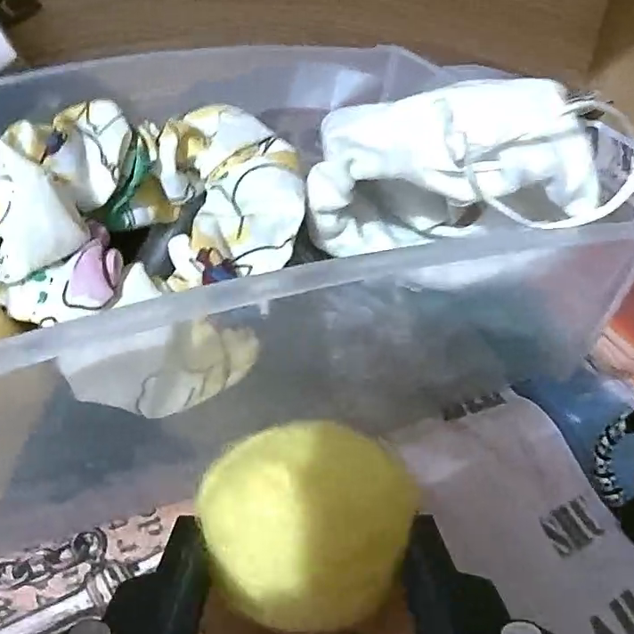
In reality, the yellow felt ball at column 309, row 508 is 4.4 centimeters wide.
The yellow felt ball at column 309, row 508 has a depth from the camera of 10.1 centimeters.
